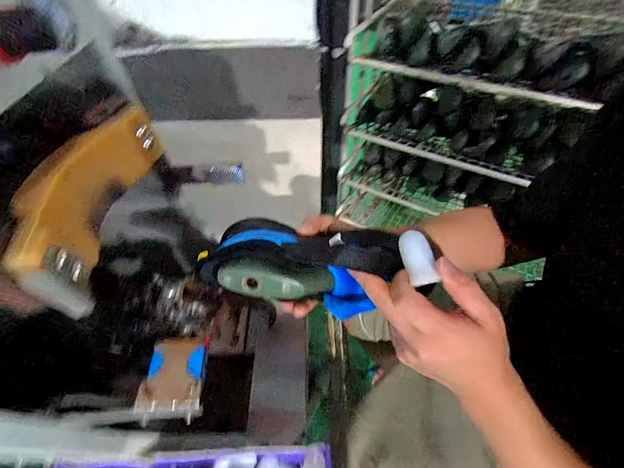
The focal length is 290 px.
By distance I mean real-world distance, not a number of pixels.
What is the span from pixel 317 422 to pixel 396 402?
13.4cm

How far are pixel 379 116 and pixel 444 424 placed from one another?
0.873 meters

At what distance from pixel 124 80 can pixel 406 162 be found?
0.831 metres

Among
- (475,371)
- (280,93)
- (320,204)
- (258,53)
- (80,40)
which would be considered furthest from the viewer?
(320,204)

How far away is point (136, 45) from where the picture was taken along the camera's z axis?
2.489 ft

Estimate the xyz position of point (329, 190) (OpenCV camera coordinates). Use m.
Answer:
(0.071, -0.171, 1.143)

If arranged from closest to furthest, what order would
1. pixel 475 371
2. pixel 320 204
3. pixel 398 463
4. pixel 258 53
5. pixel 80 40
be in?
pixel 475 371 < pixel 80 40 < pixel 398 463 < pixel 258 53 < pixel 320 204

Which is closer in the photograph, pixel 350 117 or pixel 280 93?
pixel 280 93

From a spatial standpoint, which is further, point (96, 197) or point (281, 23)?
point (281, 23)

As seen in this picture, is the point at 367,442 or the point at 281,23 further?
the point at 281,23

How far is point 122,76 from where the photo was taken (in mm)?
343

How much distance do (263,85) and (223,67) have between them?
0.362ft

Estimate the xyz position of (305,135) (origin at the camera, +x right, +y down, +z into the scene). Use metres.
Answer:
(-0.021, -0.323, 0.948)

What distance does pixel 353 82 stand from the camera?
0.827m

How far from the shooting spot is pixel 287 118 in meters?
0.893

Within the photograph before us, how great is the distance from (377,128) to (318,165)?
23.8cm

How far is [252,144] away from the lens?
95.4 cm

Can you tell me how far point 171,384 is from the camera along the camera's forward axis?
0.895ft

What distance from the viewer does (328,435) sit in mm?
455

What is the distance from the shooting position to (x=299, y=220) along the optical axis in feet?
3.880

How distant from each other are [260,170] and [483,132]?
69.9cm

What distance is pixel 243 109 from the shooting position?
887mm

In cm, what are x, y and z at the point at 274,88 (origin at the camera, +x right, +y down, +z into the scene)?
(-10.5, -40.8, 80.9)
